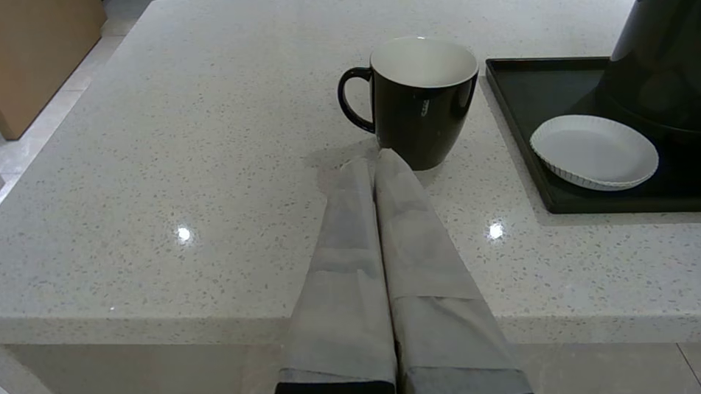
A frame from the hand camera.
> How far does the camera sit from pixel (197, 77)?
Approx. 59.5 centimeters.
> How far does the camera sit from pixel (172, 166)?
Approx. 46.3 centimeters.
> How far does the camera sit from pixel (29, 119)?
Approx. 210.5 centimeters.
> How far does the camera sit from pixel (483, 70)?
Approx. 59.8 centimeters.
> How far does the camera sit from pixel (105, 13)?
Approx. 299.5 centimeters.
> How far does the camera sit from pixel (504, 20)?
Approx. 70.6 centimeters.
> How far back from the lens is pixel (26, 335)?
Approx. 35.8 centimeters.
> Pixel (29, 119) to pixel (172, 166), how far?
Approx. 210.1 centimeters.
